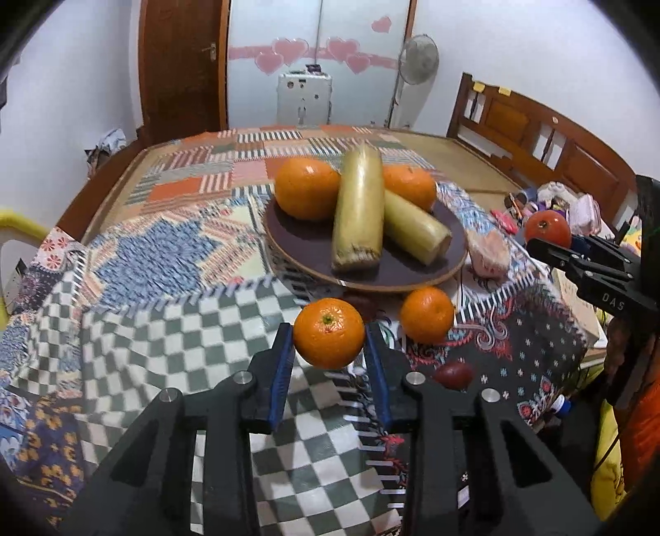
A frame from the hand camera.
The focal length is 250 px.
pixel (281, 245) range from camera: 19 centimetres
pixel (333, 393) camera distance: 14 centimetres
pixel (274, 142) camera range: 95 centimetres
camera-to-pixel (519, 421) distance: 5 centimetres
